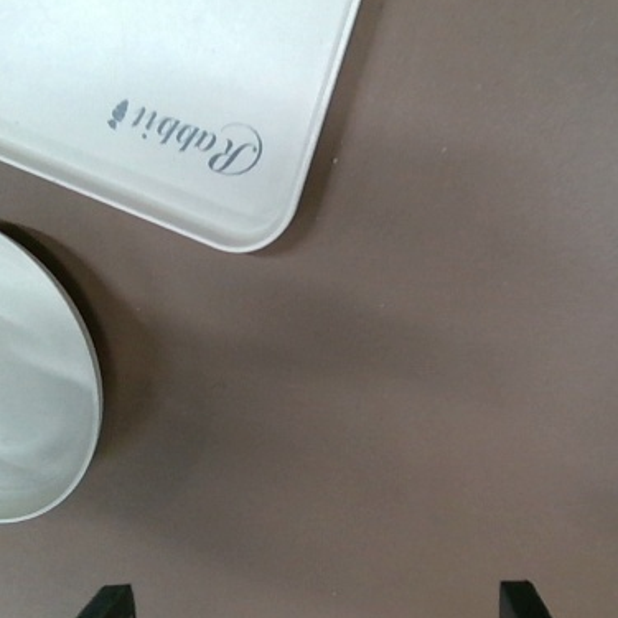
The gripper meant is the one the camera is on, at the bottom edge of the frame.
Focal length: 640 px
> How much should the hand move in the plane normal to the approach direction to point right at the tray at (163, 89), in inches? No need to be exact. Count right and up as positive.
-3, 7
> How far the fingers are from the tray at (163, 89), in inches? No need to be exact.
11
